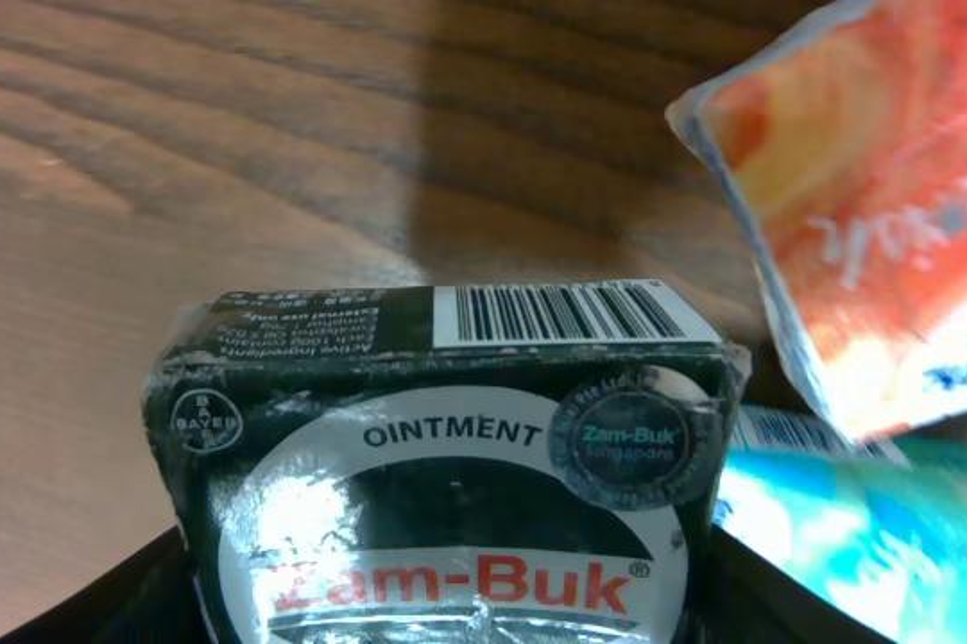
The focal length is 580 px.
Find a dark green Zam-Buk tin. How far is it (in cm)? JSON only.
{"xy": [441, 448], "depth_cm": 6.1}
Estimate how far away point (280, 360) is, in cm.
6.0
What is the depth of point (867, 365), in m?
0.102
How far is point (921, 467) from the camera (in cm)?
11.7
